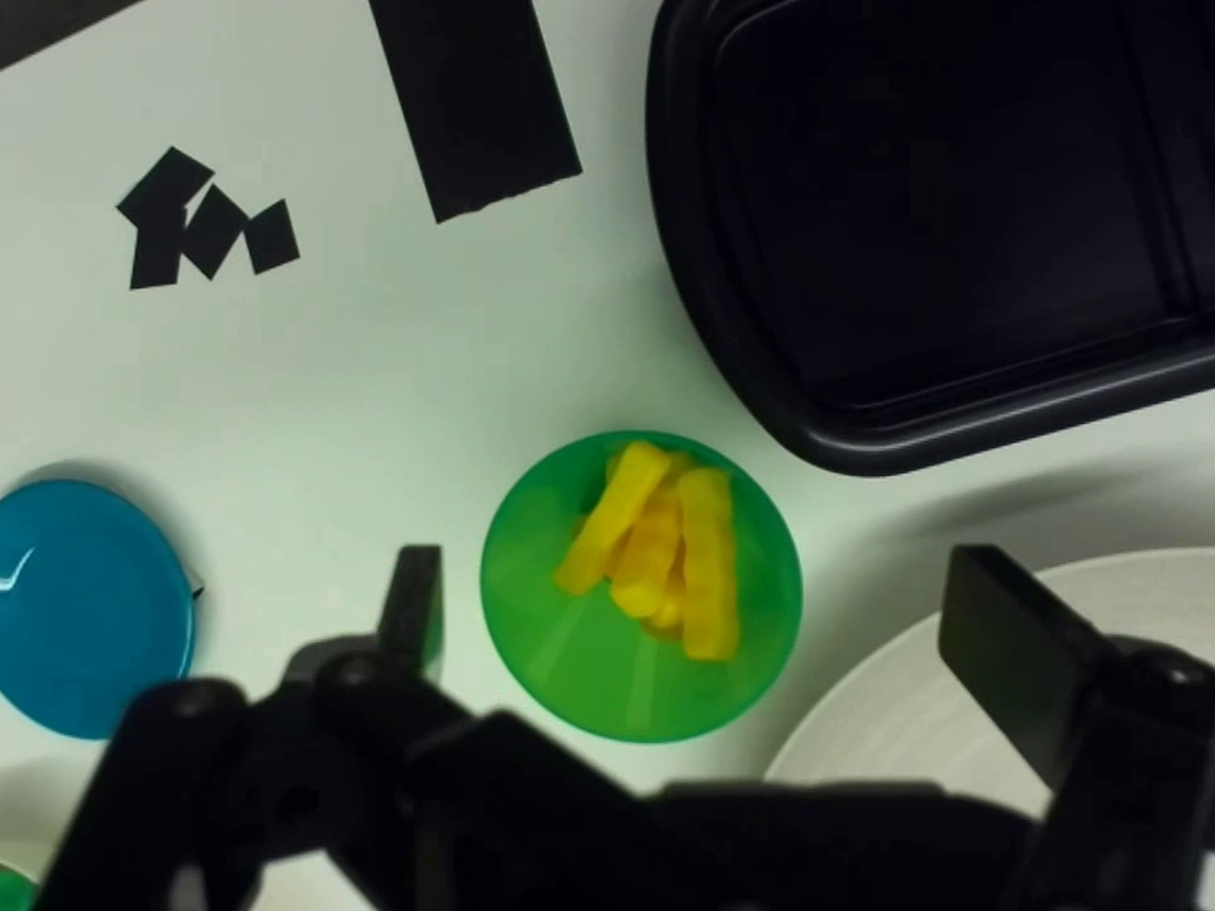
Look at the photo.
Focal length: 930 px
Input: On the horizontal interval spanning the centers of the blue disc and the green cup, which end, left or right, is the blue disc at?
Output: Left
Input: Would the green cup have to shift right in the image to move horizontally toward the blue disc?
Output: No
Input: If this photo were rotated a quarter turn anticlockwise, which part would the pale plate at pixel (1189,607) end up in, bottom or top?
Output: Top
